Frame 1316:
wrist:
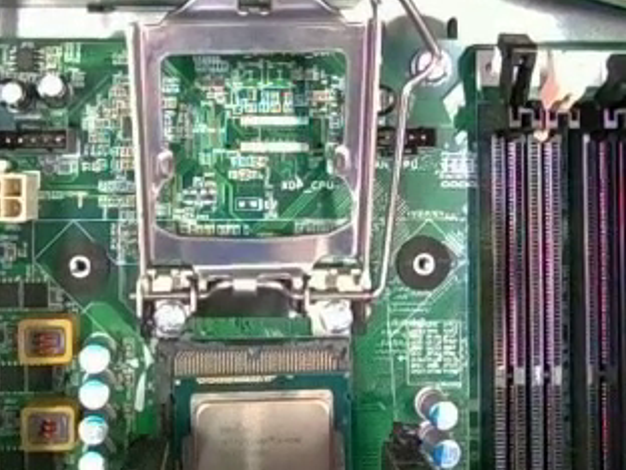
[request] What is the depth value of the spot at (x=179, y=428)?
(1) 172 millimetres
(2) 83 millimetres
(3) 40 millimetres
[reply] (1) 172 millimetres
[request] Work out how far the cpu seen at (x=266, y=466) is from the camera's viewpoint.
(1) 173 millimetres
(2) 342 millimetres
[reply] (1) 173 millimetres
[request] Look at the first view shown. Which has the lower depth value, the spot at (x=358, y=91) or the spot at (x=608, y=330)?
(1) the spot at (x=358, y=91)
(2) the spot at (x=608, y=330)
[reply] (1) the spot at (x=358, y=91)
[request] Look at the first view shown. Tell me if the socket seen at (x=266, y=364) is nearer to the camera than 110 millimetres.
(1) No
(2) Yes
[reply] (1) No
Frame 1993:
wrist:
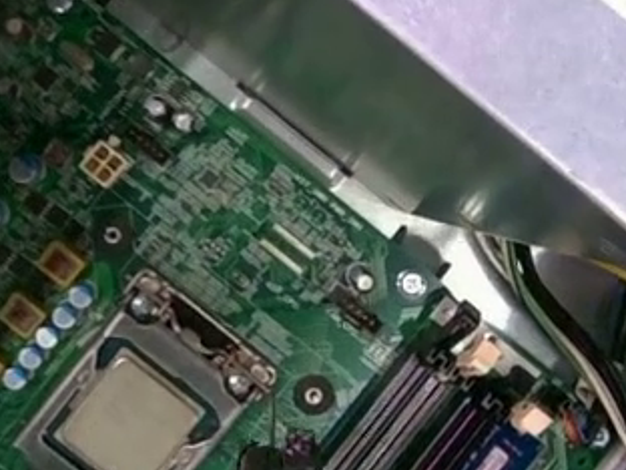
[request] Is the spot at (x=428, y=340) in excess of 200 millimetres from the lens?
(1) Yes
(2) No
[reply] (1) Yes
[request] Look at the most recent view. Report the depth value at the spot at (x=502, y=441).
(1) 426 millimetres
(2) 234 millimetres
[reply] (2) 234 millimetres
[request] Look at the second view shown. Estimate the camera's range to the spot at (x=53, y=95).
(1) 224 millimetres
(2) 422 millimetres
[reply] (1) 224 millimetres
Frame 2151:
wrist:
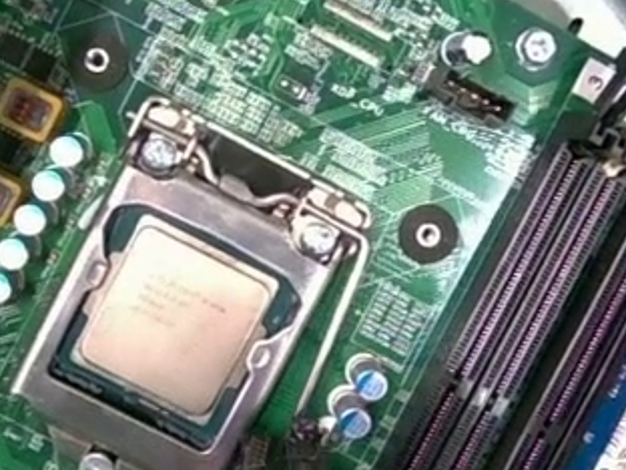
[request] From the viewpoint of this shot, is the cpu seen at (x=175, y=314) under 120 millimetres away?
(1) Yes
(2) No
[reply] (2) No
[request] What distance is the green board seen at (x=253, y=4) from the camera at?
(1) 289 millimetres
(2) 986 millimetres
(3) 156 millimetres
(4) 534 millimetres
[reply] (3) 156 millimetres
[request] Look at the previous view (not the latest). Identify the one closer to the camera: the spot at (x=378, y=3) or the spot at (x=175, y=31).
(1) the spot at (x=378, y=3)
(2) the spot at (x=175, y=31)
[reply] (1) the spot at (x=378, y=3)
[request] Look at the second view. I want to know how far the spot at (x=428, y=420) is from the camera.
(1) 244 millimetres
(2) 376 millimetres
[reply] (1) 244 millimetres
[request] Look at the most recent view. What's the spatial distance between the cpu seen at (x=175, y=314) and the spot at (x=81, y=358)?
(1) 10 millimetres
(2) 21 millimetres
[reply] (2) 21 millimetres
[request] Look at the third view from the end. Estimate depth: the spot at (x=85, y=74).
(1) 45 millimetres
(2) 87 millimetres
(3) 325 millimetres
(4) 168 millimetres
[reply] (4) 168 millimetres
